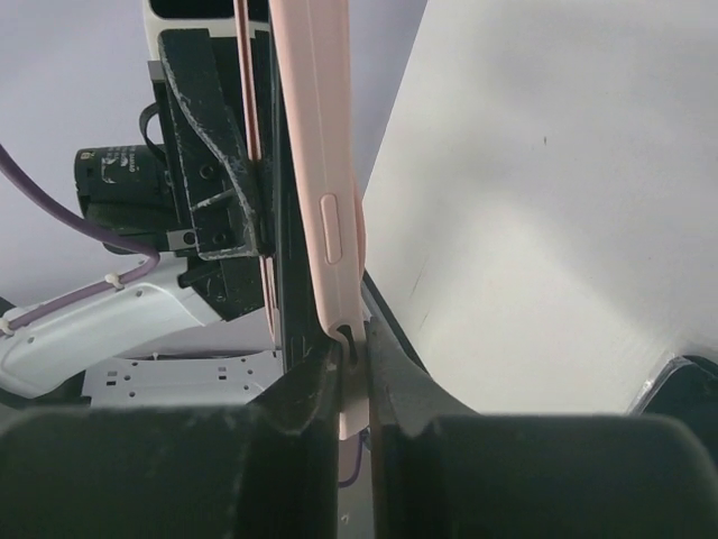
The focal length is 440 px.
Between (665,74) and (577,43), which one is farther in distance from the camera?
(577,43)

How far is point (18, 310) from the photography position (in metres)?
0.348

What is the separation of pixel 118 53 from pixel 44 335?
1.274ft

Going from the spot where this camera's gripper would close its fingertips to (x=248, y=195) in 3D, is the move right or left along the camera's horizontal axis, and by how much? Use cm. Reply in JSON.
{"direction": "left", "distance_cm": 4.2}

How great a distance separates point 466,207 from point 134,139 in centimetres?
45.5

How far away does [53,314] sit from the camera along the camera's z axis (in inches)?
13.30

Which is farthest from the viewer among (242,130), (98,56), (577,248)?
(98,56)

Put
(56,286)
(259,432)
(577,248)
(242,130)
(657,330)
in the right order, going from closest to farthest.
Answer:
1. (259,432)
2. (242,130)
3. (657,330)
4. (577,248)
5. (56,286)

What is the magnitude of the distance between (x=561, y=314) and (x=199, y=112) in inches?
11.72

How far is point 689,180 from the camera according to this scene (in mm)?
268

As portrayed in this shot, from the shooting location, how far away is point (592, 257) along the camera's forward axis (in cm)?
32.4

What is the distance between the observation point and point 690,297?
263 mm

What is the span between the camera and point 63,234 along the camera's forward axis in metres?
0.618

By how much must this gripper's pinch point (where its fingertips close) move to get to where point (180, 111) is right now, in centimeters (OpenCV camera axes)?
(-8.3, -9.4, 5.3)

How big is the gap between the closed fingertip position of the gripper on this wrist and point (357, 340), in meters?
0.024

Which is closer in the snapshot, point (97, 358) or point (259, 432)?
point (259, 432)

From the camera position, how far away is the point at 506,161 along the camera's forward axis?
414 millimetres

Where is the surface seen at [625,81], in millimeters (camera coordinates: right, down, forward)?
(190, -139, 310)

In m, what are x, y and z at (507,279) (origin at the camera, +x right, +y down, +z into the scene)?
(0.136, 0.003, 0.403)

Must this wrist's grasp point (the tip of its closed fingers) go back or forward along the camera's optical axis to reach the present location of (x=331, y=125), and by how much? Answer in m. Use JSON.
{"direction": "back", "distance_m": 0.050}

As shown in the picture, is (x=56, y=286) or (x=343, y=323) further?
(x=56, y=286)

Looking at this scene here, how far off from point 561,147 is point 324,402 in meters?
0.350

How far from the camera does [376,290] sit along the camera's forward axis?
0.643 m

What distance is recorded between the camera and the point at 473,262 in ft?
1.469

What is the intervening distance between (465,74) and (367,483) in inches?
21.30

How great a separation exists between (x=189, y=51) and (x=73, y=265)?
0.583 metres

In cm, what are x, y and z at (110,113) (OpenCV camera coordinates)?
(-32.8, -21.2, 57.0)
